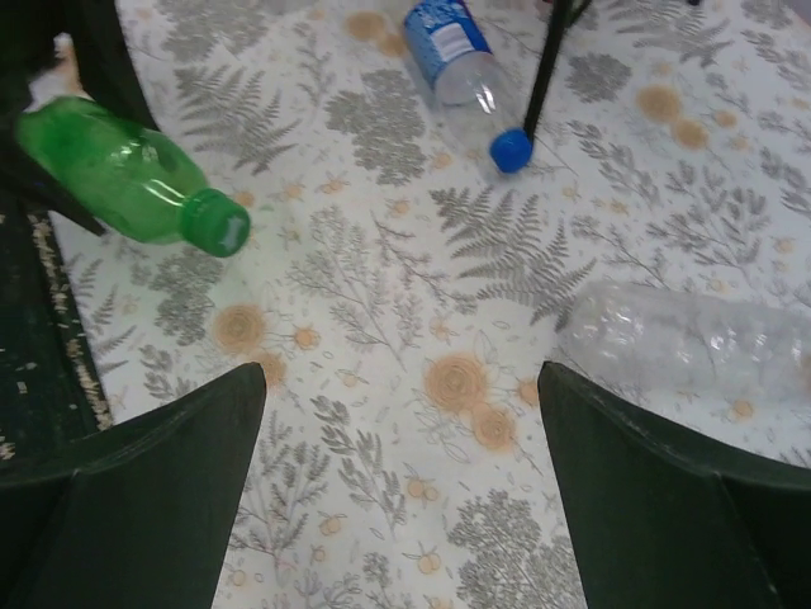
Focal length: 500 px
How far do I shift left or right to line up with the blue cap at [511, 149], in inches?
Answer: 3.2 in right.
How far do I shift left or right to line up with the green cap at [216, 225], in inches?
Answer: 3.8 in left.
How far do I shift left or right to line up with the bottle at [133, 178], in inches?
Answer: 5.5 in left.
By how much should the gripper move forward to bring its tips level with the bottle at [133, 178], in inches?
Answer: Approximately 5.3 in.
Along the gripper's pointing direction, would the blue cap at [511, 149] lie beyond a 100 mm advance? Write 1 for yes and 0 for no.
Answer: 1
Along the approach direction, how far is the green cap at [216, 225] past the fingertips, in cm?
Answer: About 11.5 cm, forward only.
